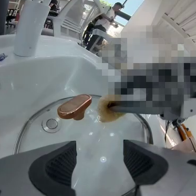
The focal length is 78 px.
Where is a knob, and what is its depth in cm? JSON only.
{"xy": [74, 106], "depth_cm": 12.6}
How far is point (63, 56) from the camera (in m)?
0.216
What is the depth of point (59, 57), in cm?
20.3
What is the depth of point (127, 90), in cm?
14.3
